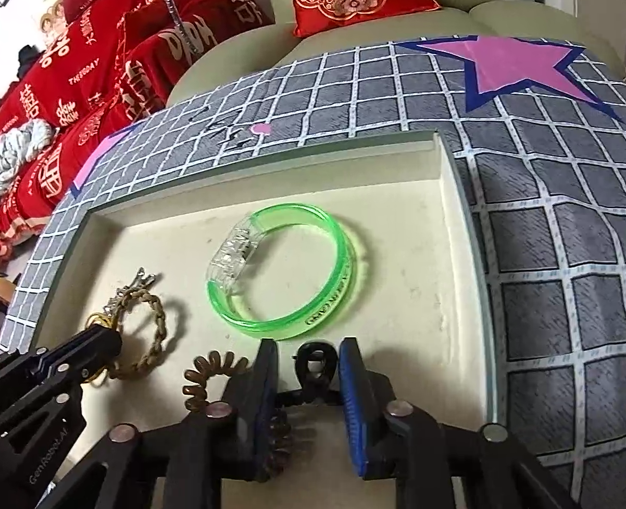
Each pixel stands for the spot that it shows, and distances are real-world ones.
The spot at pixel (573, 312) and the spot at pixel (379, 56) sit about 30.0 cm from each other.
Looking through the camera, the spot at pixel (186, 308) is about 17.7 cm away.
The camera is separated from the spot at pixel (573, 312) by 10.9 cm.
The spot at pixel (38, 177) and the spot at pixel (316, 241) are 163.7 cm apart.
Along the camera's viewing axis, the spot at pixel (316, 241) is 17.4 cm out.
